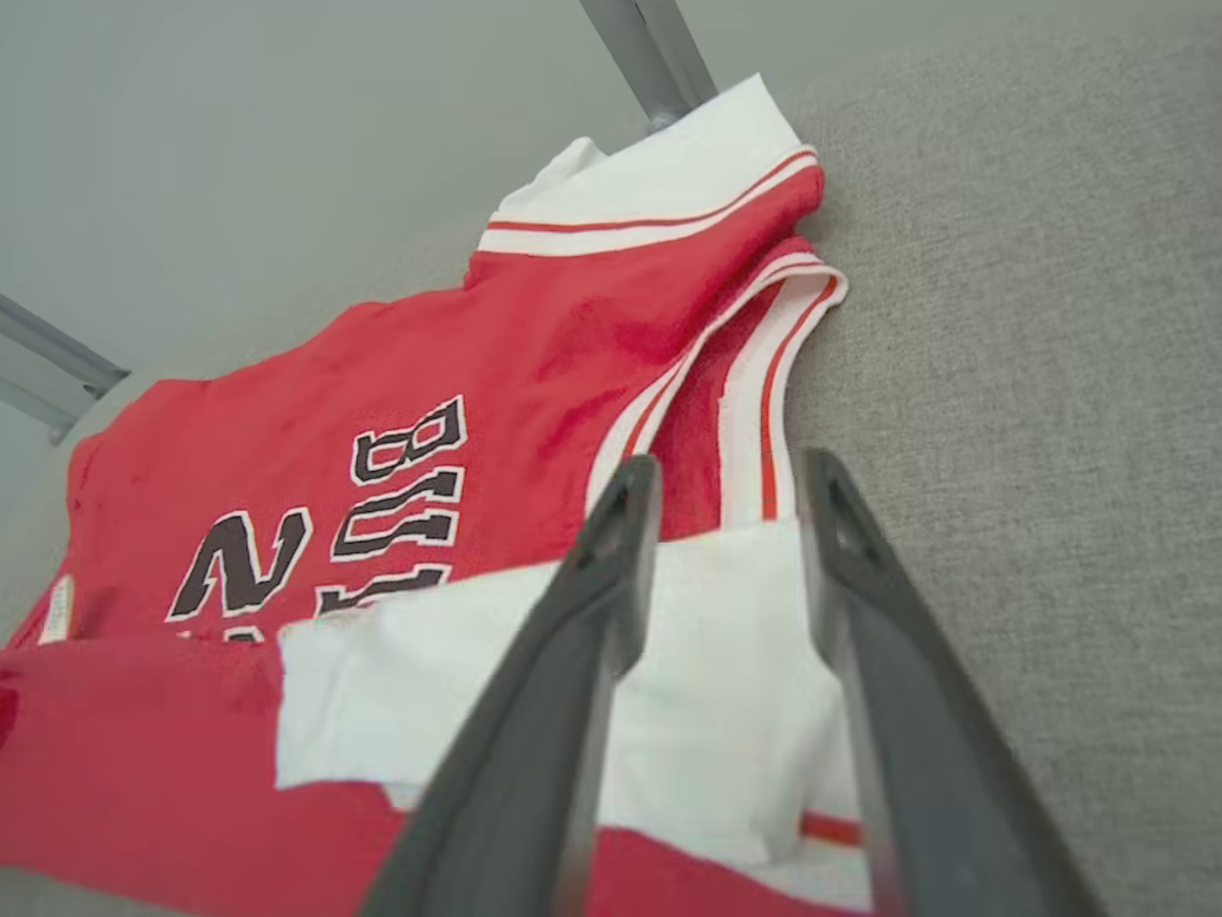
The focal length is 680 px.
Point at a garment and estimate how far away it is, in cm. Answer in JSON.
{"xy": [310, 485], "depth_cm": 27.1}
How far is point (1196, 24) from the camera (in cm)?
21.2
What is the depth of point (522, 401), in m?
0.212
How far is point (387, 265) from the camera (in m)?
0.392
